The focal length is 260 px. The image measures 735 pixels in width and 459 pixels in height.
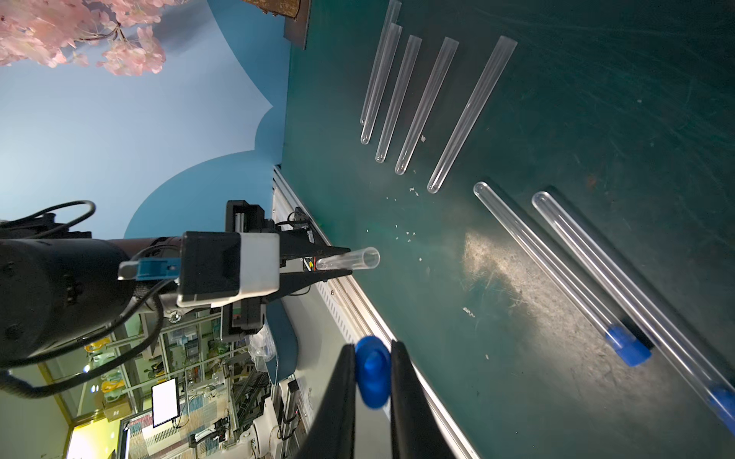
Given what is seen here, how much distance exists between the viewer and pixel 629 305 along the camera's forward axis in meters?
0.175

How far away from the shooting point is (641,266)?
0.169 meters

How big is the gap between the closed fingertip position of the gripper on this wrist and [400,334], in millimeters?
298

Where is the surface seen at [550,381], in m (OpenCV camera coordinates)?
(0.155, 0.132, 0.218)

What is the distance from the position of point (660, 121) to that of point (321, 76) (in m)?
0.475

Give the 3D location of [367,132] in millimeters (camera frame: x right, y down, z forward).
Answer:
(0, -116, 392)

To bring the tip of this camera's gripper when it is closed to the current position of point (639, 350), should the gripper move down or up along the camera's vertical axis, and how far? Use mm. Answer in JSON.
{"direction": "down", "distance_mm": 33}

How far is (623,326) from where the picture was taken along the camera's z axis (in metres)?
0.177

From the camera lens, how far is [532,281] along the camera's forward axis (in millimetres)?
223

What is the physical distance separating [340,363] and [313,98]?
21.24 inches

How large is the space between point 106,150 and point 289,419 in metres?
0.850

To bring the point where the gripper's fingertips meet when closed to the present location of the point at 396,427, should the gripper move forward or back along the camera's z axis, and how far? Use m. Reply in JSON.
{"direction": "back", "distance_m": 0.034}

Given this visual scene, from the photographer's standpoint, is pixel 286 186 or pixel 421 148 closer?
pixel 421 148

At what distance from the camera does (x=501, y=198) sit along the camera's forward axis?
0.782ft

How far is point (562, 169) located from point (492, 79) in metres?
0.098

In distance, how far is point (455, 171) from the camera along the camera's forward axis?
0.275 m

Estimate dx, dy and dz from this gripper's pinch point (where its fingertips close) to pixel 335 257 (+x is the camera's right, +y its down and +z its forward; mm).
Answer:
(-30, -14, 141)

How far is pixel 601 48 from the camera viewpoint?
0.176m

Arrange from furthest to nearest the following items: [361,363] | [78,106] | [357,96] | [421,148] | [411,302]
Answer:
[78,106] → [357,96] → [411,302] → [421,148] → [361,363]

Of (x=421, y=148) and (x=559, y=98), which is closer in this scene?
(x=559, y=98)

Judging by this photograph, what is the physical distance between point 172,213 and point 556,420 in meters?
0.865

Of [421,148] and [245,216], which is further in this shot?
[421,148]

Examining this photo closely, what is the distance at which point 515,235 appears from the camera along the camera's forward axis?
0.231m

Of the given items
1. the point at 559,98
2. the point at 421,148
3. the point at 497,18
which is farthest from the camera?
the point at 421,148

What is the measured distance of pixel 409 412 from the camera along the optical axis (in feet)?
0.201

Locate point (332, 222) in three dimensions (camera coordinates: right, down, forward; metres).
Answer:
(-0.070, 0.015, 0.512)

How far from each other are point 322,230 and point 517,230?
1.300ft
